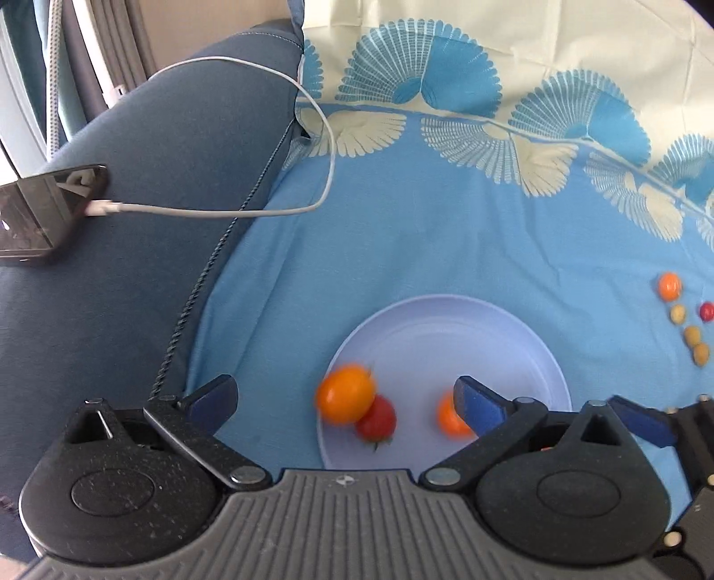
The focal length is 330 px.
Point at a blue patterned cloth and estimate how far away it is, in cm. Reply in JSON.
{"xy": [539, 214], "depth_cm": 35.9}
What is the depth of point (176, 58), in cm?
58.9
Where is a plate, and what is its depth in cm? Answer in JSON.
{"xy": [417, 345], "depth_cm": 25.7}
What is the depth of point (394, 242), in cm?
32.8
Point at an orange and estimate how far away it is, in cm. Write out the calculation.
Position in the image: (346, 393)
Edge pixels: (318, 411), (374, 380)
Span in the image = √((374 - 318)² + (411 - 380)²) = 64 px
Real span ≈ 4.0 cm
Depth = focal length × real span / span in the image = 330 × 4.0 / 64 = 20.6 cm
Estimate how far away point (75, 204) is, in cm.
13.8
